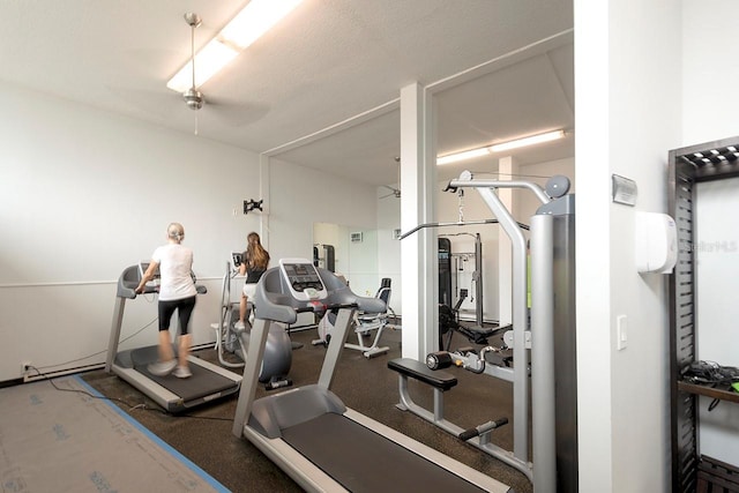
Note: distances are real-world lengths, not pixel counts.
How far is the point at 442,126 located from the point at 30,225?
5.07 m

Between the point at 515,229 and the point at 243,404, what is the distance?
2.17m

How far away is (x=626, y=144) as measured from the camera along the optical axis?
1193mm

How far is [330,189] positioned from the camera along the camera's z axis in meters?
7.32

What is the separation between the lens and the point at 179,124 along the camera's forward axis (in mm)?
4625

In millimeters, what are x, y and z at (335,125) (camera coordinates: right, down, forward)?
(-473, -1685, 4699)

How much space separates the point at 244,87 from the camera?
3631mm

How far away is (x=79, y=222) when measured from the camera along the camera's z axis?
13.1 ft

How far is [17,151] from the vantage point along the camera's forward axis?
361 centimetres

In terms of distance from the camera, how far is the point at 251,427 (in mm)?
2359

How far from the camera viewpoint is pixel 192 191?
5.01 meters

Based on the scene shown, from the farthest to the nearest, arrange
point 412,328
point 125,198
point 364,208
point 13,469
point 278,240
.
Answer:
point 364,208 → point 278,240 → point 125,198 → point 412,328 → point 13,469

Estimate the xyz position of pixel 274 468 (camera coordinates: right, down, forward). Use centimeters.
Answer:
(-60, 140, 214)

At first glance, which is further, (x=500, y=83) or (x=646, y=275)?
(x=500, y=83)

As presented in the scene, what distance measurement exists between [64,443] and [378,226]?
686 centimetres

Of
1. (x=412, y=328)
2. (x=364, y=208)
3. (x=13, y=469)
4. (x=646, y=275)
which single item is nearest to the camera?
(x=646, y=275)

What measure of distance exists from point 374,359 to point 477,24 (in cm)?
382

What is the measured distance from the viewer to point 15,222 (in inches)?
141

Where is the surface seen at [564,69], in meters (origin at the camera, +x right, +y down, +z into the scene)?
(1.94, -1.76, 3.38)

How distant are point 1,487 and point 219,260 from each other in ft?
11.8

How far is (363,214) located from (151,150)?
4528 millimetres

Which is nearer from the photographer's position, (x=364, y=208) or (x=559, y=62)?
(x=559, y=62)

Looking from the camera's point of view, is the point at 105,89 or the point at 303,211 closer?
the point at 105,89
